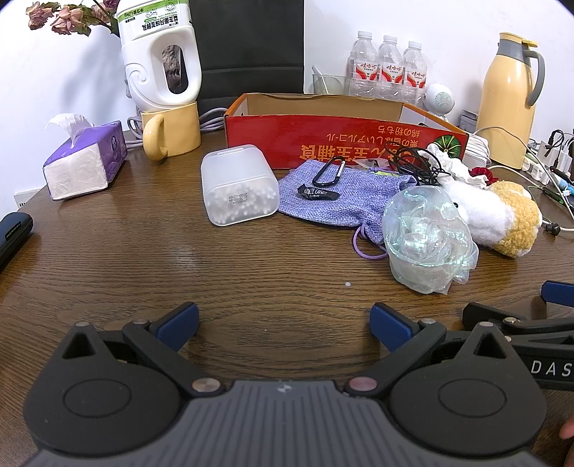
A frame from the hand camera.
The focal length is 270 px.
Operator: Does nudging the black carabiner near (330,171) toward the right edge of the picture mean closing in on the tissue pack near (86,162) sideways? Return JSON.
Robot: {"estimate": "no"}
Operator: Would a block dropped immediately to the image-right of the black carabiner near (330,171) crowd the space between the black carabiner near (330,171) and the tissue pack near (86,162)? Return JSON.
Robot: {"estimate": "no"}
Operator: If you covered the right half of this photo with your hand, would most of the yellow mug near (172,133) still be visible? Return JSON.
Robot: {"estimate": "yes"}
Operator: To separate the purple knit pouch near (330,211) from the yellow mug near (172,133) by inserting the gripper between them, on which side of the purple knit pouch near (330,211) does it enter in the image, right or left? Return JSON.
Robot: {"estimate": "left"}
